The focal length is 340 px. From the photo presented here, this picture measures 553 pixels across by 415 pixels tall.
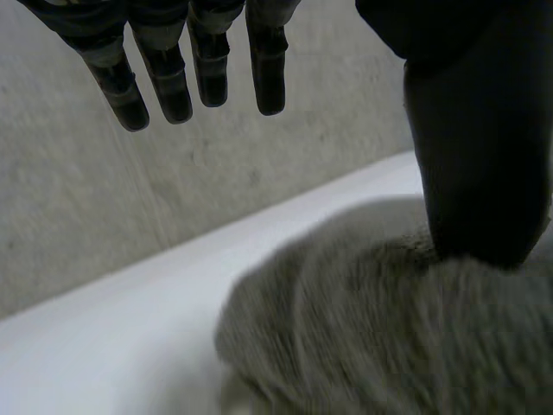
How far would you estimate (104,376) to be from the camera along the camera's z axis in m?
0.27

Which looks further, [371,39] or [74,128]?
[371,39]

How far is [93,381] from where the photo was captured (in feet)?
0.88

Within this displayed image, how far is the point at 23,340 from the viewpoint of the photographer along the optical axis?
1.279ft

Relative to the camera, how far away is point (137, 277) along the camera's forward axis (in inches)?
19.76

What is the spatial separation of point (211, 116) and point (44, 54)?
0.27 meters

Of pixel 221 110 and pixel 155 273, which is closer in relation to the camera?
pixel 155 273

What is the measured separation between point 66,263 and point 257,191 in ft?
1.19

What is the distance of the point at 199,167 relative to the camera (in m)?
0.64

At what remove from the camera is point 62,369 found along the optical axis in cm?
30.0

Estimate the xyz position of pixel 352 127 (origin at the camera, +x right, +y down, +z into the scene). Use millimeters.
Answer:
(187, -205, 839)

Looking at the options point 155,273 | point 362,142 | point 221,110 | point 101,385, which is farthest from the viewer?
point 362,142

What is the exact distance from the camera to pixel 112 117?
566 mm

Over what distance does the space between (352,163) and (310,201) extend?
0.22 meters

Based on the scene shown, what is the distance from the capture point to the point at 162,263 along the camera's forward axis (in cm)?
53.7

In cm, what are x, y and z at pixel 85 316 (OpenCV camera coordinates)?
(-23.0, 12.8, 40.5)

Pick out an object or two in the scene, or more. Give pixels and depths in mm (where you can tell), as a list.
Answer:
- concrete wall [104,207]: 561 mm
- towel [372,320]

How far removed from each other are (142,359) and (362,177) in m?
0.61
